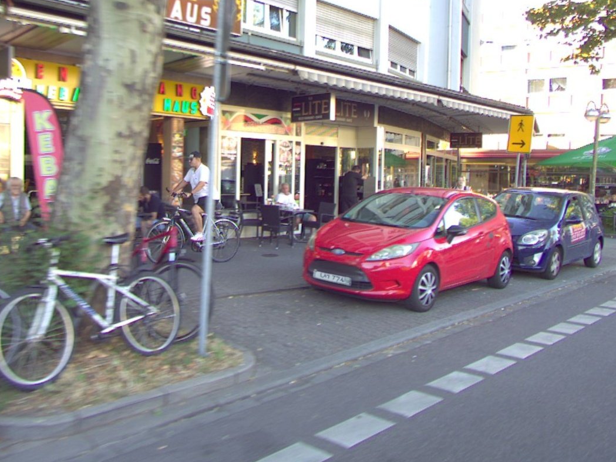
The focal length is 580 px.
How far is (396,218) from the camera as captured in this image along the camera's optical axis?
9.43 m

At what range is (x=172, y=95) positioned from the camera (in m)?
11.2

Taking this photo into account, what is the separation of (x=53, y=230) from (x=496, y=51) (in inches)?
1618

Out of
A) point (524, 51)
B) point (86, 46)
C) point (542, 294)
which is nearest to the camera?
point (86, 46)

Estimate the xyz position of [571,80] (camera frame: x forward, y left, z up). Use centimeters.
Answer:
(3947, -1638, 922)

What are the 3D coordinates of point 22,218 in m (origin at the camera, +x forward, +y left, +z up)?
(4.30, 2.24, 0.08)

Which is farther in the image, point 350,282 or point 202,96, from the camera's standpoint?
point 202,96

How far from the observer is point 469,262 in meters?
8.32

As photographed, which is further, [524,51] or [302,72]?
[524,51]

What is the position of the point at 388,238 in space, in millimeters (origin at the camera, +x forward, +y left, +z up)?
(7305, -940, -78)

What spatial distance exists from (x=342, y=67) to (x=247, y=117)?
7.89 feet

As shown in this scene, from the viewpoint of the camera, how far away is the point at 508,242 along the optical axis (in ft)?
30.6

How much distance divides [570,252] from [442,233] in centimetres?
450

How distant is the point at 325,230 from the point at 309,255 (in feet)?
1.37

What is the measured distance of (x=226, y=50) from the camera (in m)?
4.48

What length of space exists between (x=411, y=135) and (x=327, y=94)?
7541 millimetres

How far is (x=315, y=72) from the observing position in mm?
11257

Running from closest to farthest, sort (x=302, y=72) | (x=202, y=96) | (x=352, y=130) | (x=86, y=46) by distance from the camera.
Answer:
(x=86, y=46) < (x=302, y=72) < (x=202, y=96) < (x=352, y=130)

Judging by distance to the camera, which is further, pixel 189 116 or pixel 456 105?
pixel 456 105

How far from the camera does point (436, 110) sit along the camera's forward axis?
758 inches

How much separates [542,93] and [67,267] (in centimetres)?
4064

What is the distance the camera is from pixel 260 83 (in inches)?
516

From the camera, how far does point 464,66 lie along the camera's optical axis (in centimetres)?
2226
